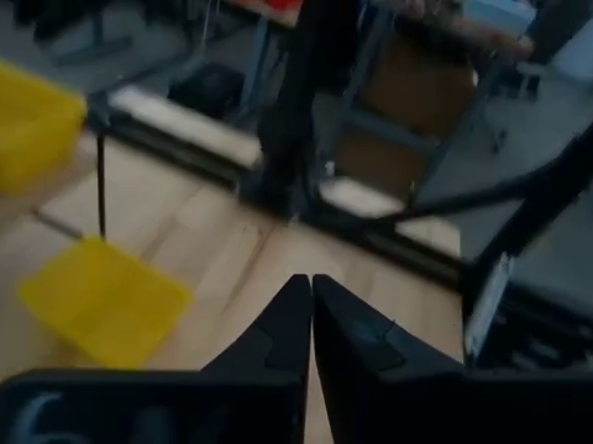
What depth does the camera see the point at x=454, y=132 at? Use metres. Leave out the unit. 2.19
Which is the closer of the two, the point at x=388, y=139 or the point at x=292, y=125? point at x=292, y=125
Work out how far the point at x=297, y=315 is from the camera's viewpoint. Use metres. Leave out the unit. 0.08
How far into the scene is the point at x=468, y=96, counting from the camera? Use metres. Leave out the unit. 2.18
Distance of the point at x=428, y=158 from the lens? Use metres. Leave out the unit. 2.32
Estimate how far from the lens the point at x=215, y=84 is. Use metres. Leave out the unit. 2.50
